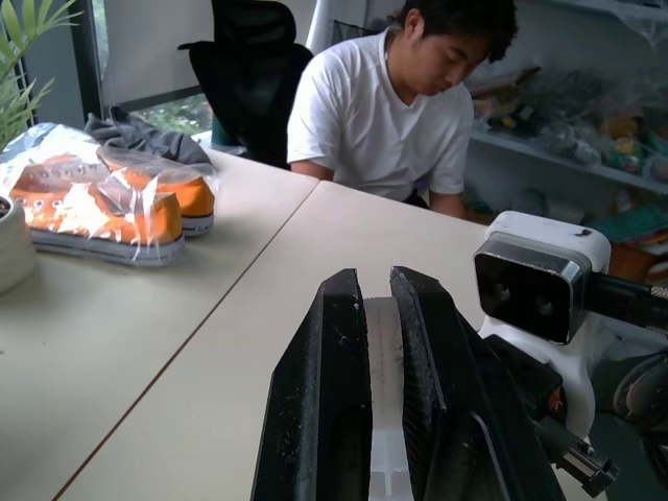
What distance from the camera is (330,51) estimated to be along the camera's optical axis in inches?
35.44

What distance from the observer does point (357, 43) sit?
90.7 centimetres

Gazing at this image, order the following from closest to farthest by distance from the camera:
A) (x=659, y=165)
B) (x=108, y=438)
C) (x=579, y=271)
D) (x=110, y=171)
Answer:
(x=579, y=271) < (x=108, y=438) < (x=110, y=171) < (x=659, y=165)

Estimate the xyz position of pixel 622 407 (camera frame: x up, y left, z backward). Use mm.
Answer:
(-101, -189, -265)

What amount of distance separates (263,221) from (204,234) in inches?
3.59

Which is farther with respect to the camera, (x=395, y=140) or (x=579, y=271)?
(x=395, y=140)

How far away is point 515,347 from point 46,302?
1.331ft

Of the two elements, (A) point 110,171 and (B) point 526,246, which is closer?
(B) point 526,246

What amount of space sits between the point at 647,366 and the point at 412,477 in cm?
26.1

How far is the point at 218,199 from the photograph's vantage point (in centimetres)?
61.1

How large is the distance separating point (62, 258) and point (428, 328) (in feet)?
1.57

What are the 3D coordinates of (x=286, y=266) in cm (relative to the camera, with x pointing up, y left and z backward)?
(-1.6, 5.7, -51.0)

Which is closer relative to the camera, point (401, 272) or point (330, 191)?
point (401, 272)

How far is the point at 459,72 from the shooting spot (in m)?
0.82

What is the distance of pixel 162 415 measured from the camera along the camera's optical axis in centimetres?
31.4

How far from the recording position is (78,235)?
0.43m

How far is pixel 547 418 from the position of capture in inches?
6.33

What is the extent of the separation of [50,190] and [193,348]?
10.25 inches

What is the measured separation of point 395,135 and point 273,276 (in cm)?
60.5

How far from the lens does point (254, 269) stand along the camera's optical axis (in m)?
0.49

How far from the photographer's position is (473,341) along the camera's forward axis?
2.79 inches

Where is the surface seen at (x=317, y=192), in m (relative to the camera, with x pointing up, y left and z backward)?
(0.105, 0.025, -0.712)

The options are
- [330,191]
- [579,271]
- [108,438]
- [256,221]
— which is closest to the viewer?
[579,271]
